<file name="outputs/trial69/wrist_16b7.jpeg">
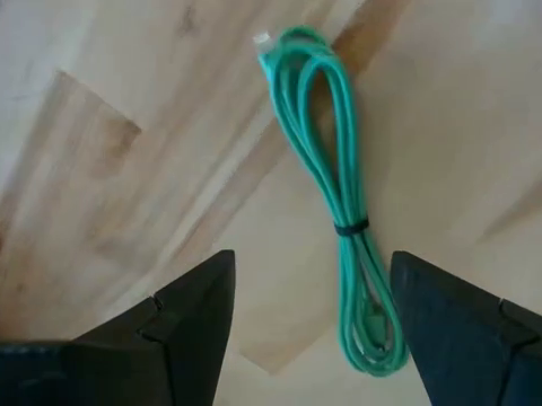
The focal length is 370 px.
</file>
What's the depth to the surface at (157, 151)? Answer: 16.9 centimetres
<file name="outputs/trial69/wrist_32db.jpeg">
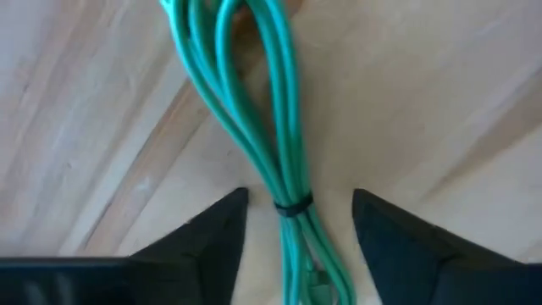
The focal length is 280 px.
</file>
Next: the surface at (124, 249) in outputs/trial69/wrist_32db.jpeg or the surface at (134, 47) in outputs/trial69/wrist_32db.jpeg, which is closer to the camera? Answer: the surface at (134, 47) in outputs/trial69/wrist_32db.jpeg
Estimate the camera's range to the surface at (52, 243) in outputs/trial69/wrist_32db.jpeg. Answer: 10.7 centimetres
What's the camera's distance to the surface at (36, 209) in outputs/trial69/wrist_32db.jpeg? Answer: 10.0 centimetres
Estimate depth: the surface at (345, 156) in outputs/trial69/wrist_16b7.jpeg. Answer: 14.9 centimetres
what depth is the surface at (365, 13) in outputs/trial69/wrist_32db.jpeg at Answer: 7.8 centimetres
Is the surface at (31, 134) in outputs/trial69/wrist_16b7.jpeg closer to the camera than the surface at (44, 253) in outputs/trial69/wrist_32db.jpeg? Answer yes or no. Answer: no
